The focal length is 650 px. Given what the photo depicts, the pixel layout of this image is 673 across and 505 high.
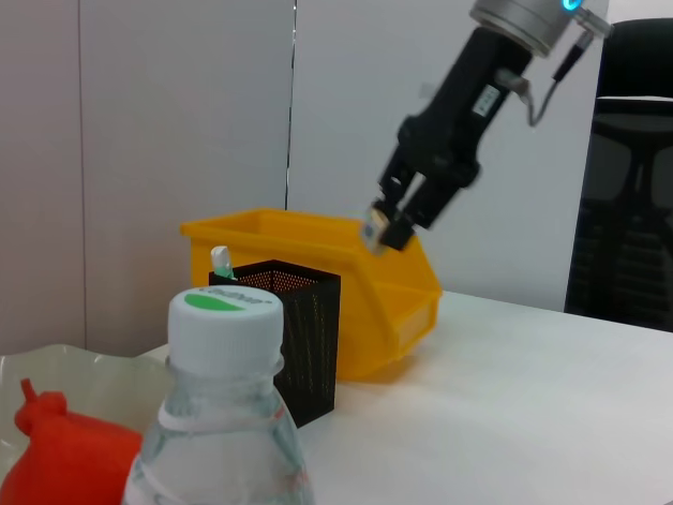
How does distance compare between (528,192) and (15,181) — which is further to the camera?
(528,192)

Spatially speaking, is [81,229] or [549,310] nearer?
[81,229]

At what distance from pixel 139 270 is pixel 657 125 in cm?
139.4

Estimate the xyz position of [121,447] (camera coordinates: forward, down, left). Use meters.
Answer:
(0.337, 0.101, 0.111)

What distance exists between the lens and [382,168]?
2.989 feet

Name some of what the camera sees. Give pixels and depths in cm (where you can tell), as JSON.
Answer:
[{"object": "dark office chair", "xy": [637, 168], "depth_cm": 163.2}, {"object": "eraser", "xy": [374, 229]}]

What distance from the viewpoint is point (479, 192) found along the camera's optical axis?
872 mm

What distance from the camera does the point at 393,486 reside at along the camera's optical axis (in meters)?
0.416

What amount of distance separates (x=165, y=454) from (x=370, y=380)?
0.405 metres

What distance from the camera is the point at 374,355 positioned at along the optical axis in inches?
21.45

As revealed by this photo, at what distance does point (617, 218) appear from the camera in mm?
1638

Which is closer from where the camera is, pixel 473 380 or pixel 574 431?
pixel 574 431

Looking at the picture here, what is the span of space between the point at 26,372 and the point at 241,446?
32.3cm

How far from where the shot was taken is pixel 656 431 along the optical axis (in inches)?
20.26

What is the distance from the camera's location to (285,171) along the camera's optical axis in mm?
945

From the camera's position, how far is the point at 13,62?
1.640 feet

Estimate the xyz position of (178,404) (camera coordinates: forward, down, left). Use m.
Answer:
(0.180, 0.042, 0.044)

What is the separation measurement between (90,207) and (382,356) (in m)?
0.294
